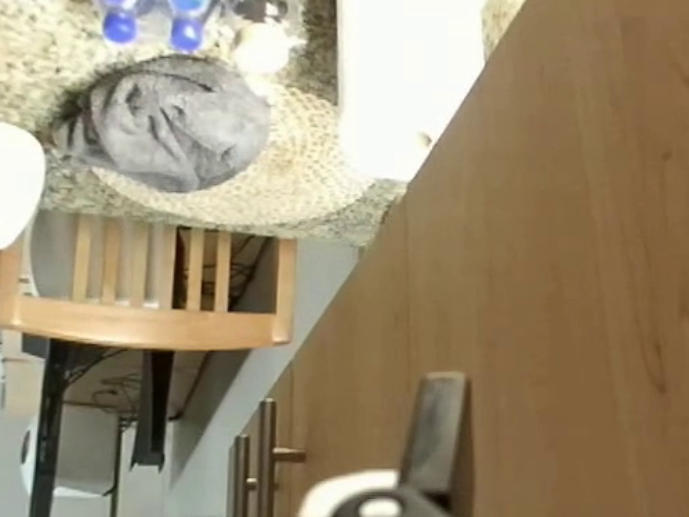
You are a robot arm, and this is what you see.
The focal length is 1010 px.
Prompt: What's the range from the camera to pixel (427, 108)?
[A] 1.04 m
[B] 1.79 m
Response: [A] 1.04 m

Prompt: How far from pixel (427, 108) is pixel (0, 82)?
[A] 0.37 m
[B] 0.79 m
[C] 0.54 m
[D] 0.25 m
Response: [C] 0.54 m

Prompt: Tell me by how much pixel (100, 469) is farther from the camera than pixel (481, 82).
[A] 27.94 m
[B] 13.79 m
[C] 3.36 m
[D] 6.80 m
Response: [C] 3.36 m

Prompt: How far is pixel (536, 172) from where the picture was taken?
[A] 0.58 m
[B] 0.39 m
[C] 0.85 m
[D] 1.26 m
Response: [B] 0.39 m

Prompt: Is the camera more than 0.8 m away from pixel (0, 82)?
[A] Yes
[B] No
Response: [A] Yes

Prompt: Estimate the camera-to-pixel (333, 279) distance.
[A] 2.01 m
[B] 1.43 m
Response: [A] 2.01 m

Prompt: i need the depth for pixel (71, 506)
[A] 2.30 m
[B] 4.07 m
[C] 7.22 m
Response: [B] 4.07 m

